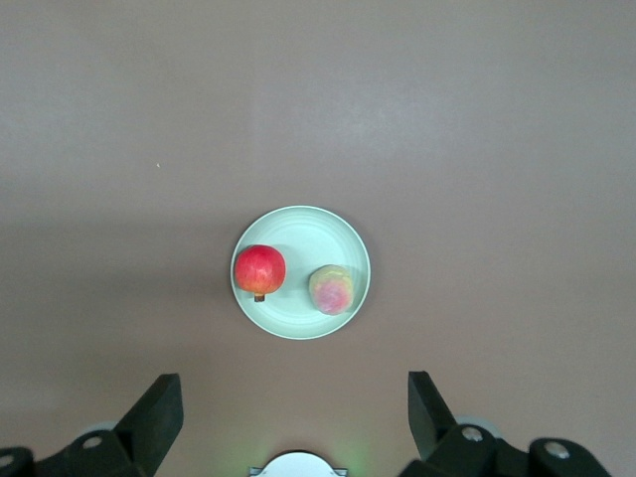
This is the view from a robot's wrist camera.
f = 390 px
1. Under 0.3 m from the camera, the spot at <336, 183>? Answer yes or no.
no
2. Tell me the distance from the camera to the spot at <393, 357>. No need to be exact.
0.68 m
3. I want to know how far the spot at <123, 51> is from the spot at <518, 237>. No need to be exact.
0.69 m
